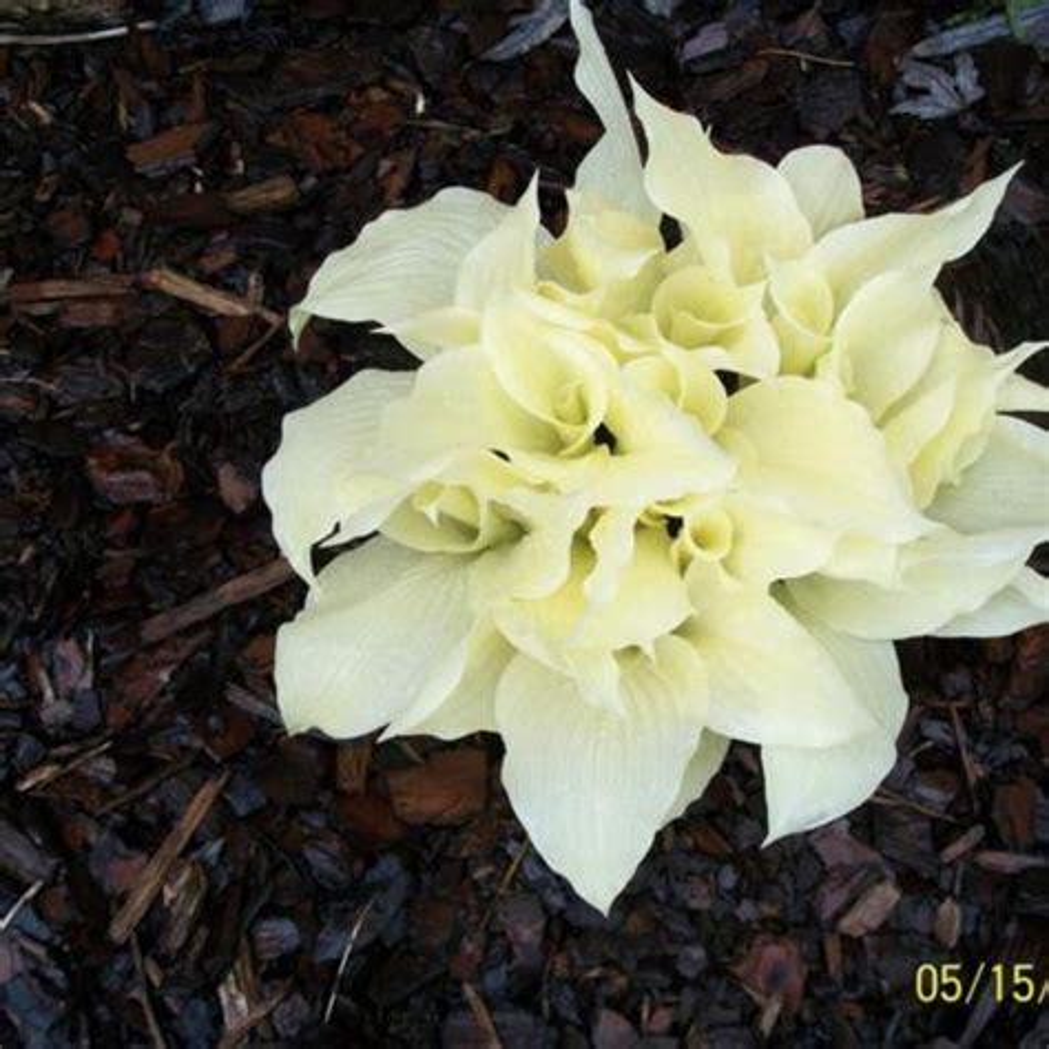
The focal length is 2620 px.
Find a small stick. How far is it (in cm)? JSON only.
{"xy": [164, 861], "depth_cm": 105.8}
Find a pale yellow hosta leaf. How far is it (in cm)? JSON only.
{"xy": [598, 762], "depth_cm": 87.0}
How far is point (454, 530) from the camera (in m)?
0.897
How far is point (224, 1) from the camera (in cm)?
119.5
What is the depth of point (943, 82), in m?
1.195
